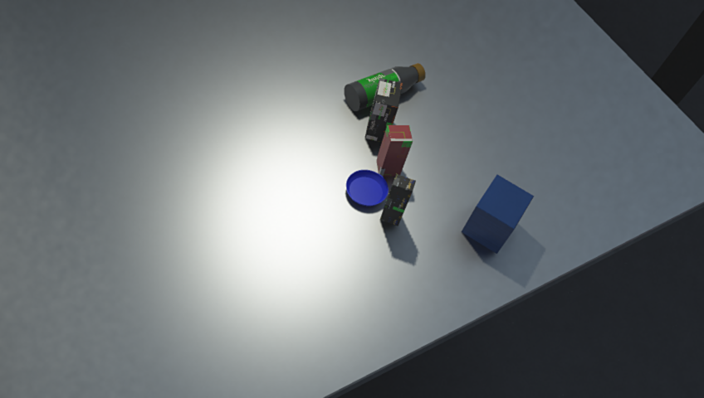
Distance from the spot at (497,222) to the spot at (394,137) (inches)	7.2 inches
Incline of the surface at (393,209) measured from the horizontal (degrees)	90 degrees
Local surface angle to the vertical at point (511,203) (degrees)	90 degrees
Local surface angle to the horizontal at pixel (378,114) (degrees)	90 degrees
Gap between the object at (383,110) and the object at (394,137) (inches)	1.3 inches
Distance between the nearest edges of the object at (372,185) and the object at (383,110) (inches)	2.6 inches
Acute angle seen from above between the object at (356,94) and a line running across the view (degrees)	33 degrees
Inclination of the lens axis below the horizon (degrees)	55 degrees
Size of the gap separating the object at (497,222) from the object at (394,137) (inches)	4.8 inches
